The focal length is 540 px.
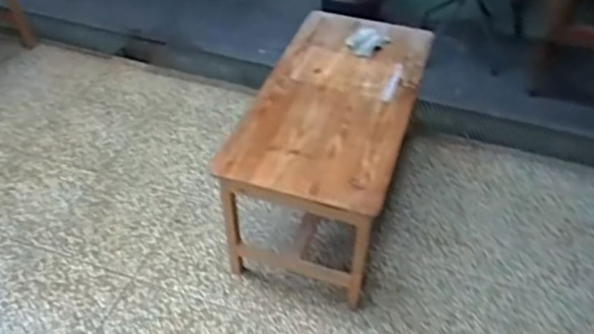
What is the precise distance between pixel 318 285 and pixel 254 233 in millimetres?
342

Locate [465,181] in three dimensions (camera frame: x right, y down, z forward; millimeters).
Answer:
(675, 57, 2145)

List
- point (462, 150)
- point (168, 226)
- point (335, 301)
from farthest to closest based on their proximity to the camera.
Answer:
1. point (462, 150)
2. point (168, 226)
3. point (335, 301)

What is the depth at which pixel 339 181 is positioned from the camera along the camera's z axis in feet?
4.89

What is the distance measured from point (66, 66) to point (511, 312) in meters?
2.28

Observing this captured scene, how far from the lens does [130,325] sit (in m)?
1.71

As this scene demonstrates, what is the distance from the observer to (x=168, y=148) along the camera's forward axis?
227.5 cm

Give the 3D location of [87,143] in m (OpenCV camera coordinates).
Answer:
(-0.890, -0.100, 2.295)

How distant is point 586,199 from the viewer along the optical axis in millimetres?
2088

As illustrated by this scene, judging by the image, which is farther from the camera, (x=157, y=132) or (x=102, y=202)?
(x=157, y=132)

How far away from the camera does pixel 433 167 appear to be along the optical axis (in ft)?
7.22

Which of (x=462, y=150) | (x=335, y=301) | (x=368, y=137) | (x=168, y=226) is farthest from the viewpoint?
(x=462, y=150)

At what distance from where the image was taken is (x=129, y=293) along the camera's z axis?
1.80 metres

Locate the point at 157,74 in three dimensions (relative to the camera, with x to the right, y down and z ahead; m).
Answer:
(-0.675, -0.447, 2.617)

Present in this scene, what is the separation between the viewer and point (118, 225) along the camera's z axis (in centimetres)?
199.3

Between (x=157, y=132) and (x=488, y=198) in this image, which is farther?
(x=157, y=132)

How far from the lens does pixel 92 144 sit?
90.14 inches

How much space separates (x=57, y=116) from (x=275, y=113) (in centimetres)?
124.3

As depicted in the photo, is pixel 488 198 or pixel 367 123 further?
pixel 488 198

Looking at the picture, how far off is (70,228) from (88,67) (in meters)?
1.01

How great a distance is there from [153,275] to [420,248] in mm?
944

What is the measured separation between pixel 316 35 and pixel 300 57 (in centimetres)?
12.1

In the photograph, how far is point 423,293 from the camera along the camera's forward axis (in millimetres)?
1802
